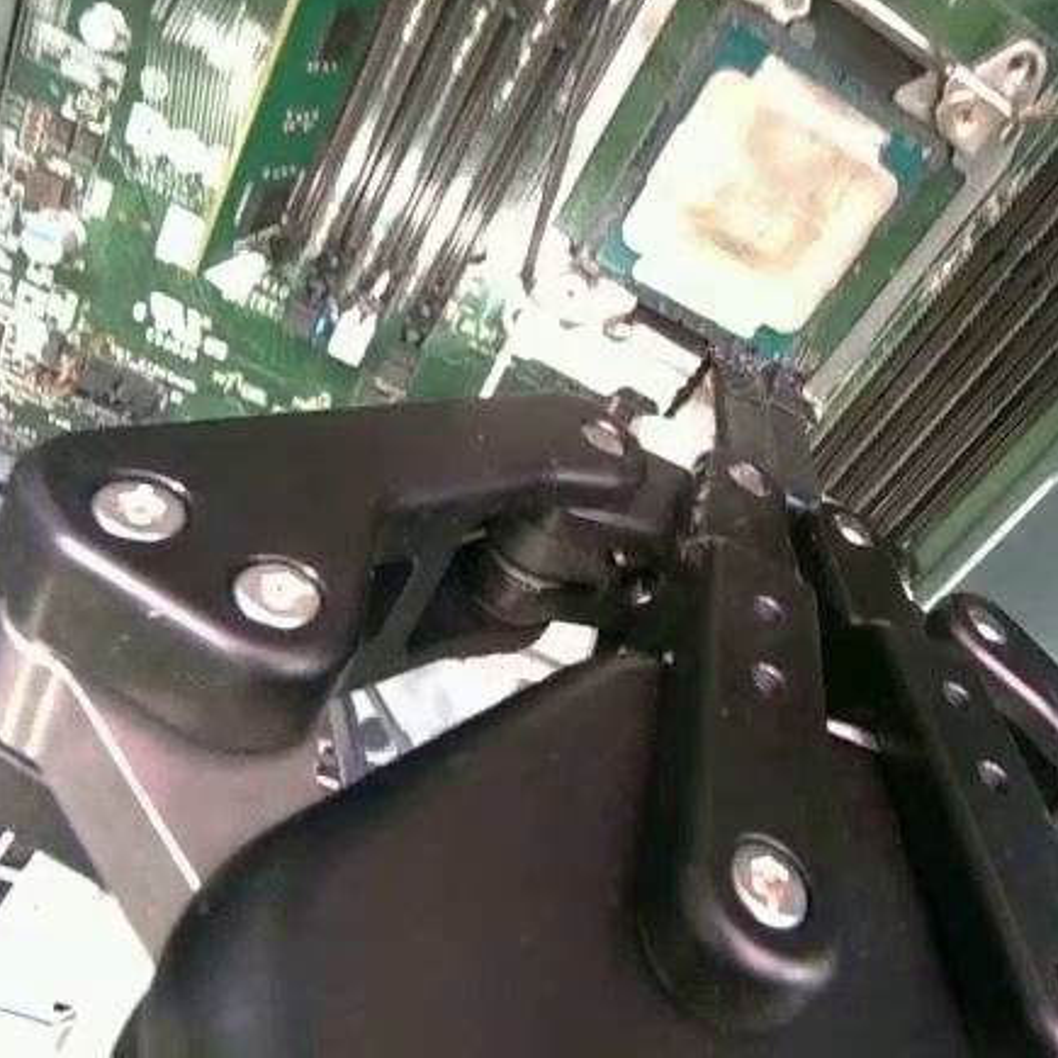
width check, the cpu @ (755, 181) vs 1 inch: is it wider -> yes
